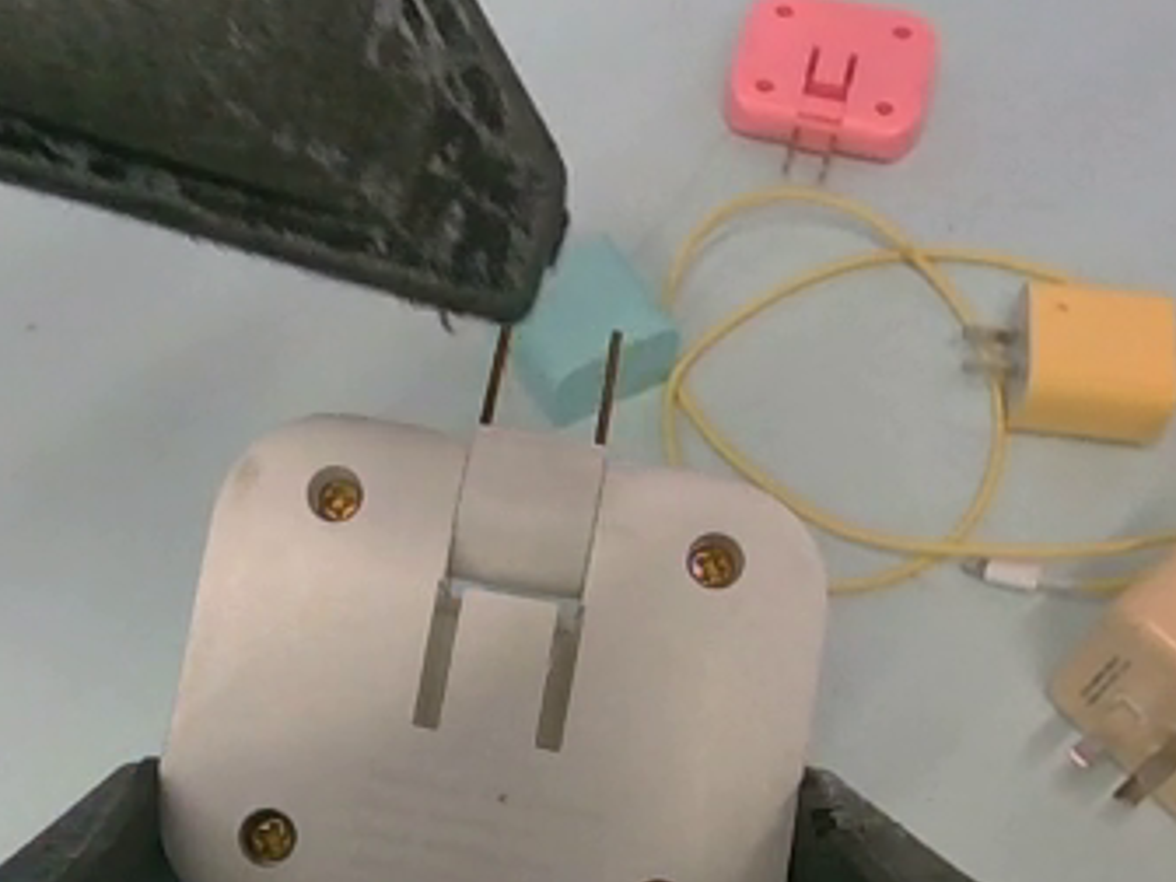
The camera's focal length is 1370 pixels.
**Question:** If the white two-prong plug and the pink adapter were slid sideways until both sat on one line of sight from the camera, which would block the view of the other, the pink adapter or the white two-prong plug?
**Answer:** The white two-prong plug

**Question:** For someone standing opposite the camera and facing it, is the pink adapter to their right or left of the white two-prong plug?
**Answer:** Left

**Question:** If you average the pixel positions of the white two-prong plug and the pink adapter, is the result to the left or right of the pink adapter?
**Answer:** Left

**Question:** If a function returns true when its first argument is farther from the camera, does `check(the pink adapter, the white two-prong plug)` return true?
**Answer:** Yes

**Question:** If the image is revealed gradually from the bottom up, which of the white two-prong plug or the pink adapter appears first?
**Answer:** The white two-prong plug

